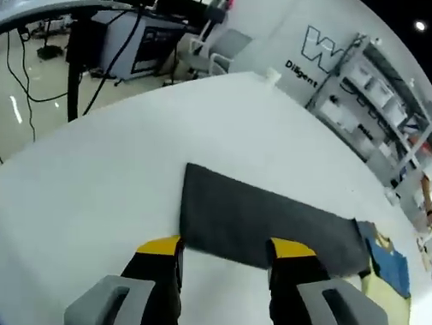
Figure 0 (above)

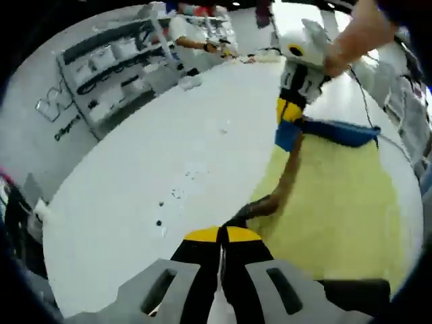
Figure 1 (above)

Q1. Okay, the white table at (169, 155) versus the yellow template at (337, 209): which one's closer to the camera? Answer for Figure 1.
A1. yellow template

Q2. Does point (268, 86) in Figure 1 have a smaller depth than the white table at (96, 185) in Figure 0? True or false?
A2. False.

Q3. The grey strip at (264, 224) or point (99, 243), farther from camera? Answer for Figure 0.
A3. grey strip at (264, 224)

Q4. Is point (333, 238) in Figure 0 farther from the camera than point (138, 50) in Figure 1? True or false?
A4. False.

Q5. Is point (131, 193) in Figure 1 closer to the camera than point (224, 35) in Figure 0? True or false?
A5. True.

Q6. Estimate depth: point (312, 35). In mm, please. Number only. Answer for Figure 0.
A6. 1746

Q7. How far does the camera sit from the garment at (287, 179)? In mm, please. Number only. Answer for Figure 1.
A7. 194

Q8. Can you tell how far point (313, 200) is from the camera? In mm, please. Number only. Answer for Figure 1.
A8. 162

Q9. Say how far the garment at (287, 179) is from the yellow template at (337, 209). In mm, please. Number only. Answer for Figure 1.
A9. 94

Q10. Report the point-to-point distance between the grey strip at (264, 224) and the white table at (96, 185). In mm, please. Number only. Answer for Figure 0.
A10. 168

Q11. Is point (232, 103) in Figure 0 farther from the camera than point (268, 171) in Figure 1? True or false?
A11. True.

